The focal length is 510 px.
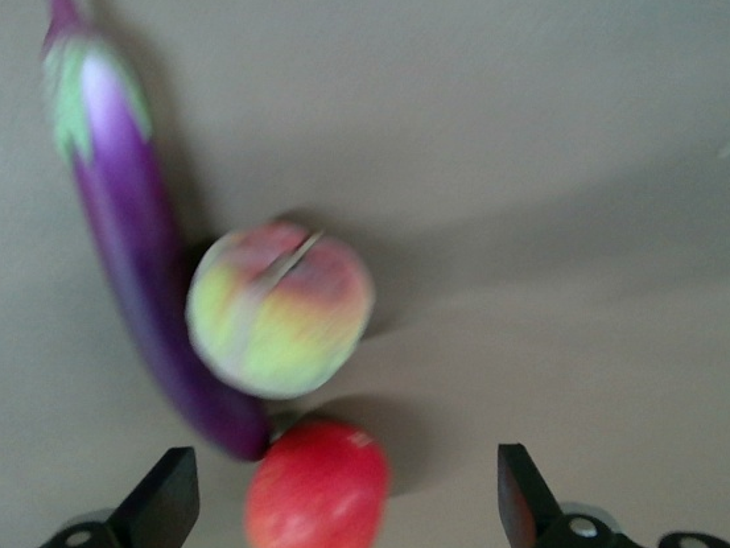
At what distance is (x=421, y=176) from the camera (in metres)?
0.246

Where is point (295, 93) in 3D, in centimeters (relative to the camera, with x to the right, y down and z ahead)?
(-3.2, -8.4, 23.6)

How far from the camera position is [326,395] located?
29.9cm

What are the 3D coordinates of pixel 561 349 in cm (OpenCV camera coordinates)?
(10.8, 4.1, 27.6)

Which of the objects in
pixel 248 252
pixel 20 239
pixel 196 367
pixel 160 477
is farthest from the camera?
pixel 20 239

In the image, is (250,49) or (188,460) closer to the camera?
(188,460)

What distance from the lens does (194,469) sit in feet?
0.505

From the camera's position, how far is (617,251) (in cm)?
25.3

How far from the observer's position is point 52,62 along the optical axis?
21.7cm

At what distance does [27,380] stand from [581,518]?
31.9 centimetres

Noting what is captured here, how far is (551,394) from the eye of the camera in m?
0.288

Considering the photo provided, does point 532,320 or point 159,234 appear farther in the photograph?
point 532,320

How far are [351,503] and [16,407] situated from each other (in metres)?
0.219

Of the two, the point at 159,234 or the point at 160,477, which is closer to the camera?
the point at 160,477

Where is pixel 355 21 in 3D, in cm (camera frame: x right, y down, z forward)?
(-0.4, -11.0, 22.2)

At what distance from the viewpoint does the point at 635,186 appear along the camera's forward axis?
24.0 cm

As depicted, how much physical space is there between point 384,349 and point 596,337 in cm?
11.5

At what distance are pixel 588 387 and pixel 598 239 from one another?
8.9cm

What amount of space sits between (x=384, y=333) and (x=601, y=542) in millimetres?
186

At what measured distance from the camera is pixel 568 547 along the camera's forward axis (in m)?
0.097

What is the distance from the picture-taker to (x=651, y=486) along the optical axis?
0.309m

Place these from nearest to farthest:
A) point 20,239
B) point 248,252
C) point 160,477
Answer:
point 160,477
point 248,252
point 20,239

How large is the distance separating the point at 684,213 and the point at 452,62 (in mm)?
135
